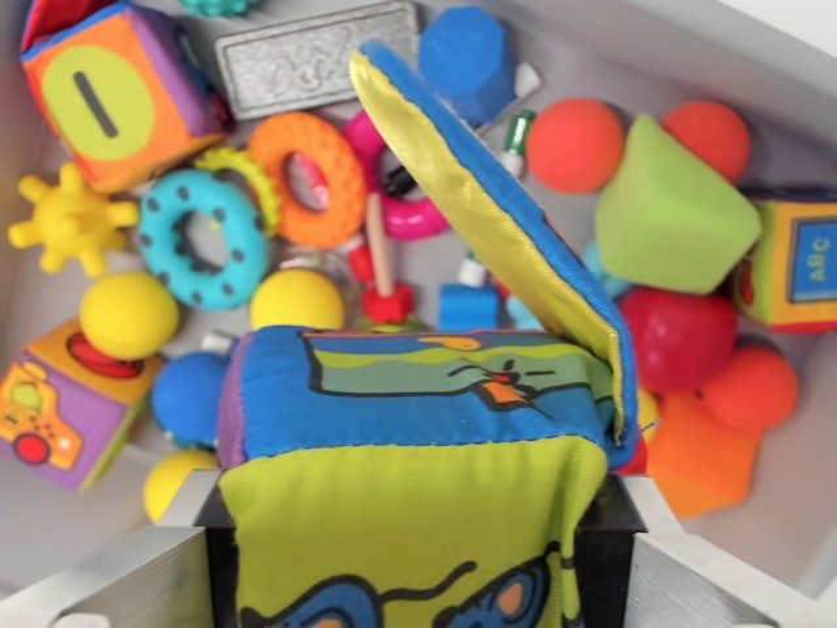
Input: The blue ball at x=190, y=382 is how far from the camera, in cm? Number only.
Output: 45.0
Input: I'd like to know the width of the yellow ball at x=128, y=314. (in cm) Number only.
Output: 5.9
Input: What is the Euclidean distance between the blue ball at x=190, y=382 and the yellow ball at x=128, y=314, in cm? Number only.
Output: 6.1
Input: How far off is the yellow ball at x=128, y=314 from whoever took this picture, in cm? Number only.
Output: 44.8
